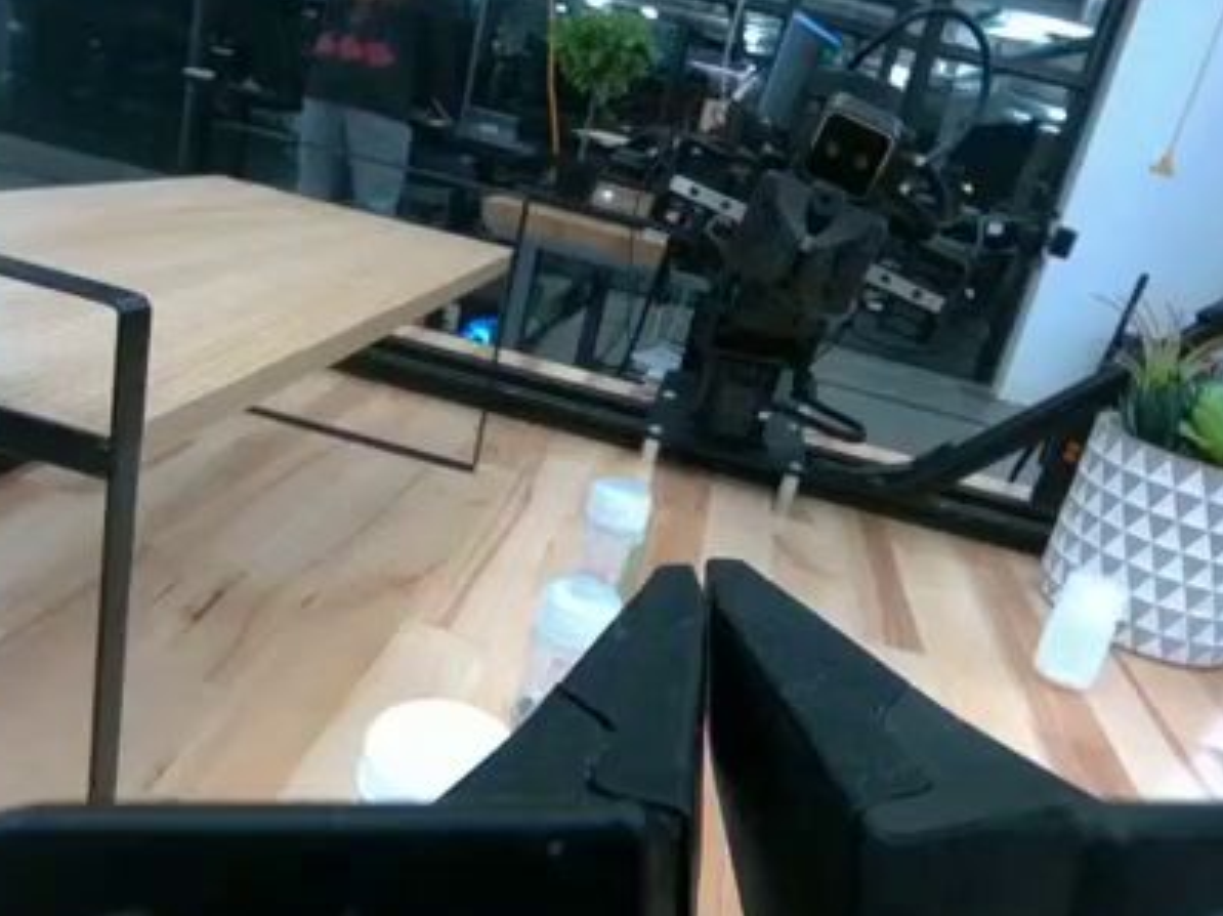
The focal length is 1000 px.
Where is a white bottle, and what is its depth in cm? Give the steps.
Position in the image: (1092, 607)
Endpoints: (1058, 684), (1102, 576)
Span in the image = √((1102 - 1058)² + (684 - 576)²) = 117 px
Physical span ≈ 6.6 cm
Depth = focal length · physical span / span in the image = 1000 · 6.6 / 117 = 56.4 cm
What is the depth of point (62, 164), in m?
3.978
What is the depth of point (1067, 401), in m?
0.743
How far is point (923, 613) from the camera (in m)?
0.606
